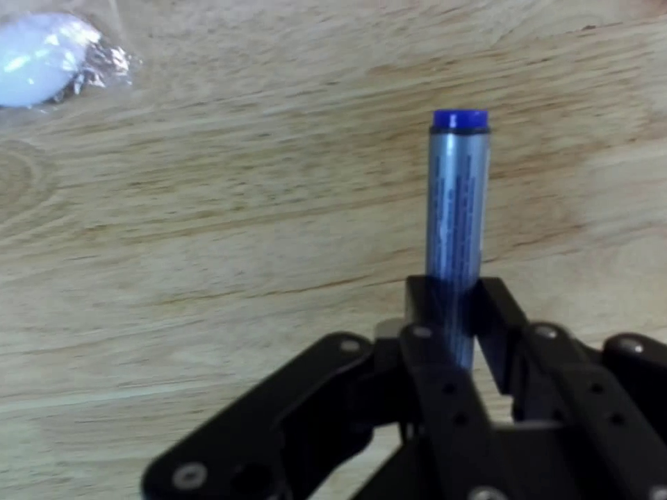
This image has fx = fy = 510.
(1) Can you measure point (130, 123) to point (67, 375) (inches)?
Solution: 6.0 inches.
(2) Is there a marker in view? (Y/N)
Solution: Y.
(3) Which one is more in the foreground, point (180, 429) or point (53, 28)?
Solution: Point (53, 28).
